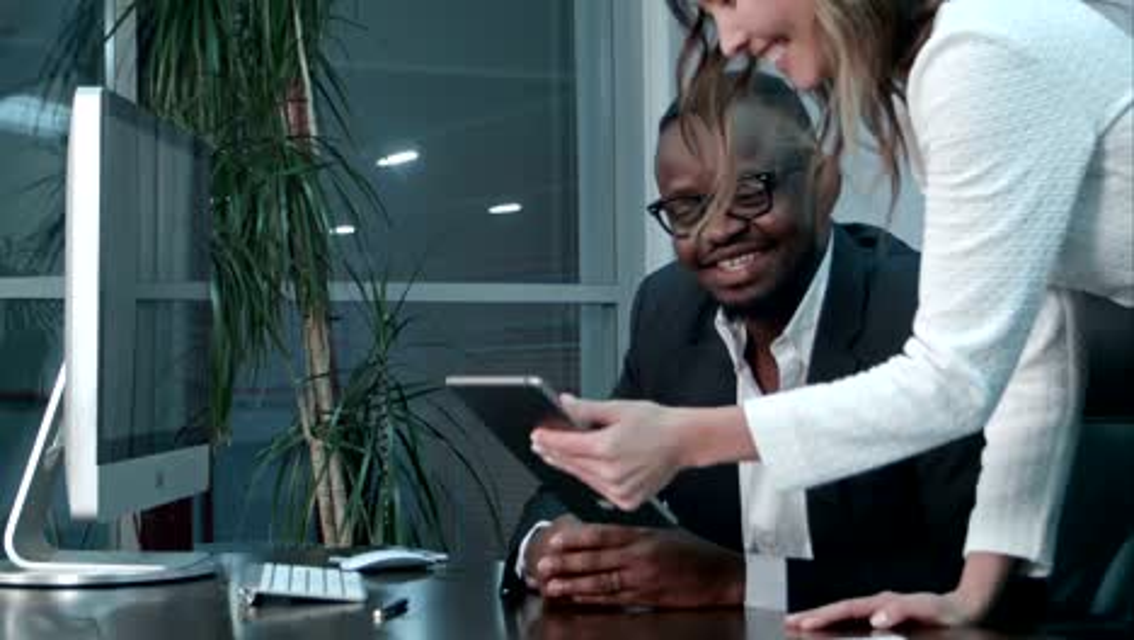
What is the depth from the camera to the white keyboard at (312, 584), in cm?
168.8
